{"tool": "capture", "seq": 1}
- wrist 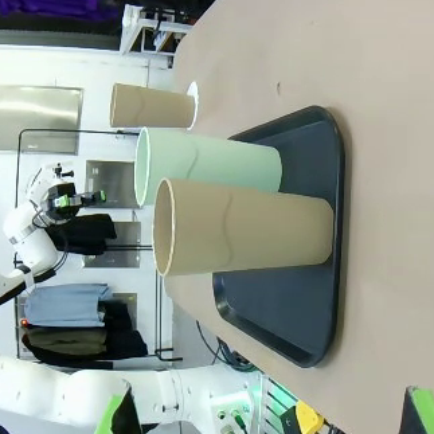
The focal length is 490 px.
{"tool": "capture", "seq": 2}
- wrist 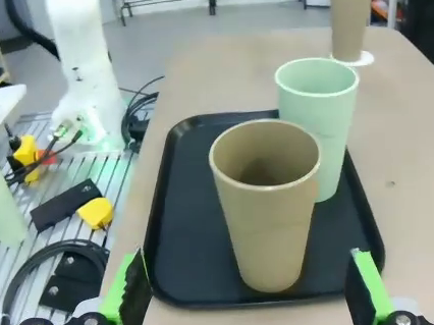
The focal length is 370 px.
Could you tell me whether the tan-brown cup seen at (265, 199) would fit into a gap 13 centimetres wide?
yes
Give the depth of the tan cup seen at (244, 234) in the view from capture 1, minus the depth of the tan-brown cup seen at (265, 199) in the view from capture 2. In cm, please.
15.5 centimetres
